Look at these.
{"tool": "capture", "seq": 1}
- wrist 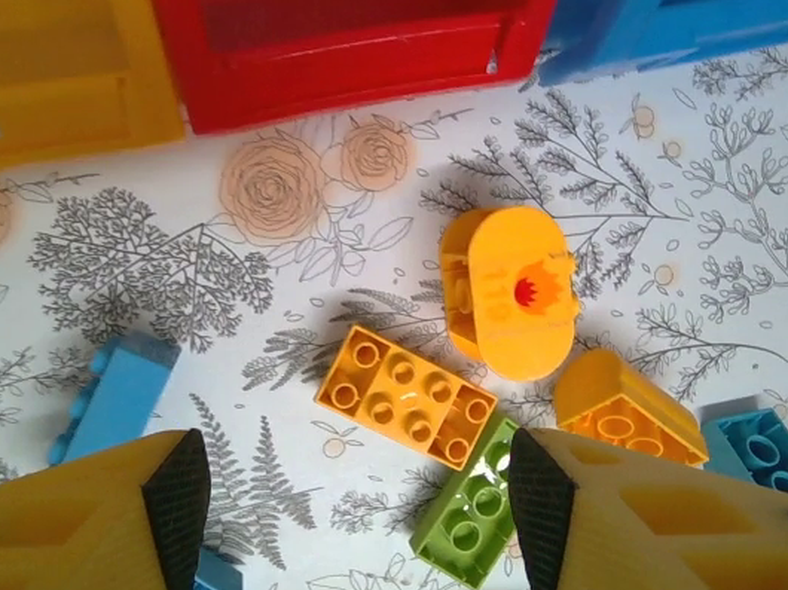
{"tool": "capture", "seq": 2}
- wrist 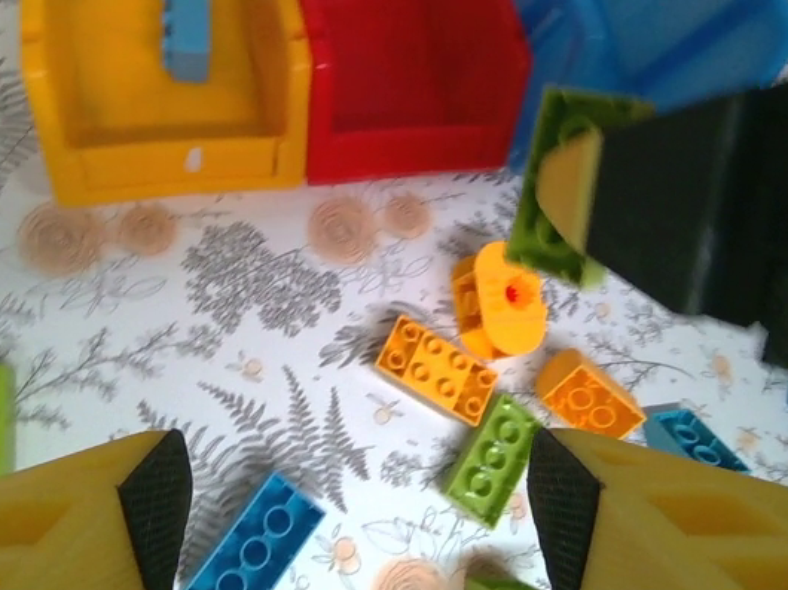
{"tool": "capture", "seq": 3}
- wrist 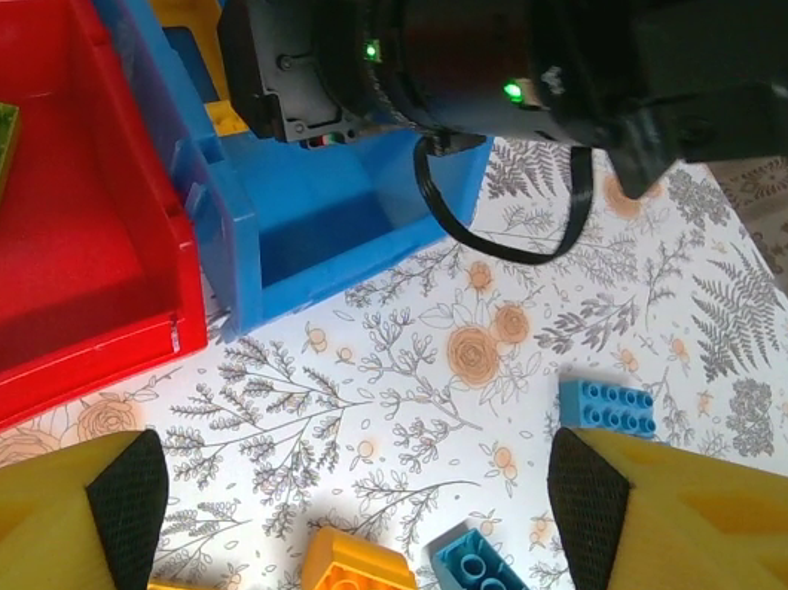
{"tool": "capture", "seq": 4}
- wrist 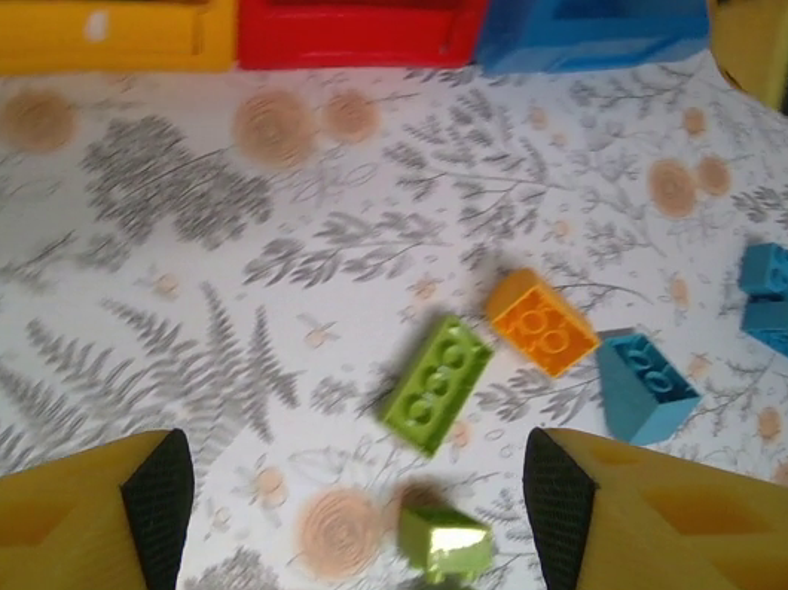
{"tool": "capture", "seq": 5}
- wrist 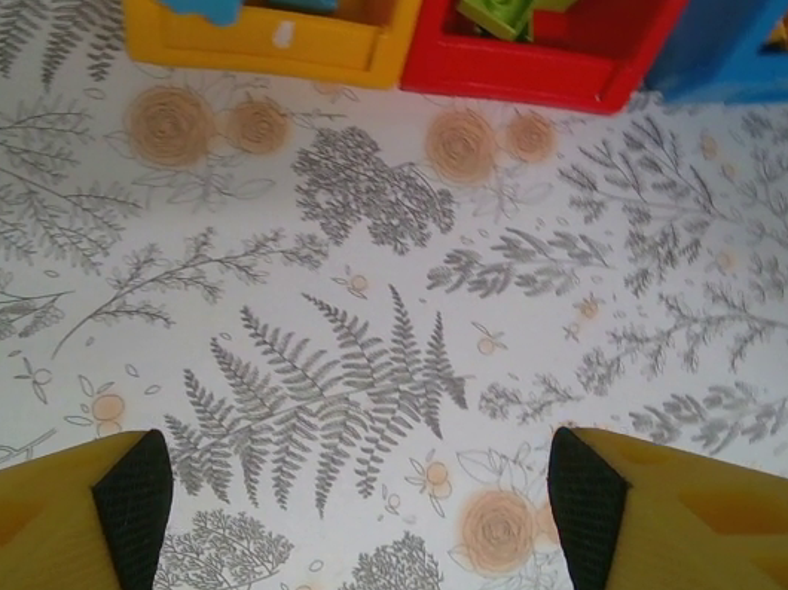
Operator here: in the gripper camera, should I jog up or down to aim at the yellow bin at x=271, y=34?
Up
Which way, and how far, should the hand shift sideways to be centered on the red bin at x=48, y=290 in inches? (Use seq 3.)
Left: 6.0 inches
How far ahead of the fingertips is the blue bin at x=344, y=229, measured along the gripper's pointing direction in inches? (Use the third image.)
10.4 inches
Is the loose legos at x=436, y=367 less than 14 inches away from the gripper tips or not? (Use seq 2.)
Yes
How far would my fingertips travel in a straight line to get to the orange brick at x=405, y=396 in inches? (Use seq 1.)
4.8 inches
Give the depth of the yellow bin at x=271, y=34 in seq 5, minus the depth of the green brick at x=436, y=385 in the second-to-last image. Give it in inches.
-1.6 inches
